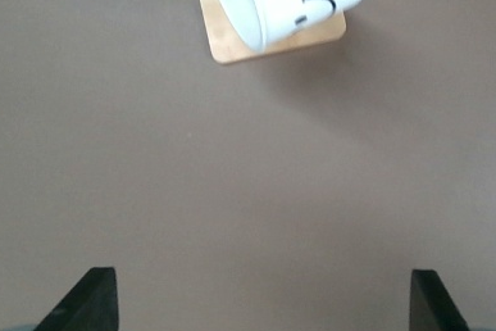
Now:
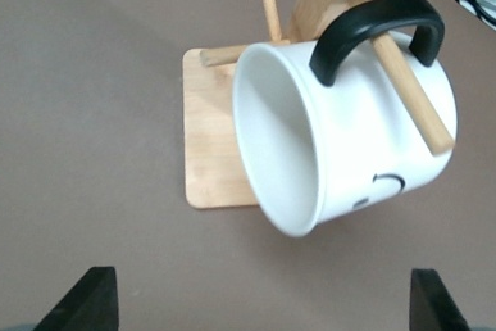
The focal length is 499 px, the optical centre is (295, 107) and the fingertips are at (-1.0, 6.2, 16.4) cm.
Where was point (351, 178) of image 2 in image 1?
[285, 4]
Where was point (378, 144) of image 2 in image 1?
out of view
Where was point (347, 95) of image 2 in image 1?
out of view
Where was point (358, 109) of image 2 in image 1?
out of view
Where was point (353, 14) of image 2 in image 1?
out of view
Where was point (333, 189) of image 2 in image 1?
[271, 12]
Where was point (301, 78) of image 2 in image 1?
out of view
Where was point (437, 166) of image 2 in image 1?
out of view
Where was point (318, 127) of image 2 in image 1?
out of view
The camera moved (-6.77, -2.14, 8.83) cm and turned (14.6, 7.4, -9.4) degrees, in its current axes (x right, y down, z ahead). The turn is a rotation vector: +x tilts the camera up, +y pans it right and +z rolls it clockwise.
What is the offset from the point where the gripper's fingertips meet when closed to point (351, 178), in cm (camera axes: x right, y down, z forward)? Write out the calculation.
Same point in image 1: (285, 4)
Lens distortion: small
With the camera's turn undone = (285, 4) rotated by (-14.6, -7.4, 9.4) degrees = (227, 126)
Shift in x = 227 - 351 = -124 px
Pixels from centre = 227 - 295 = -68 px
Depth = (focal length * move right - pixels from centre * move ahead) / shift = (499 * (-6.77) - (-68) * 8.83) / (-124) = (-3378.23 - (-600.44)) / (-124) = -2777.79 / (-124) = 22.4 cm
Right of the camera = (x - centre x) * depth / focal length = (351 - 295) * 22.4 / 499 = 2.5 cm
Down from the camera = (y - centre y) * depth / focal length = (178 - 107) * 22.4 / 499 = 3.2 cm
From the fingertips = (right, down, depth) - fingertips = (2.5, 3.2, 22.4) - (-1.0, 6.2, 16.4) = (3.5, -3.0, 6.0) cm
Between the fingers? no
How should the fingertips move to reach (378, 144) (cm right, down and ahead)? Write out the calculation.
Same point in image 1: out of view, so can't triangulate
Depth by eye ~ 22.0 cm
Right of the camera = (x - centre x) * depth / focal length = (378 - 295) * 22.0 / 499 = 3.7 cm
Down from the camera = (y - centre y) * depth / focal length = (144 - 107) * 22.0 / 499 = 1.6 cm
From the fingertips = (right, down, depth) - fingertips = (3.7, 1.6, 22.0) - (-1.0, 6.2, 16.4) = (4.7, -4.6, 5.6) cm
Between the fingers? no
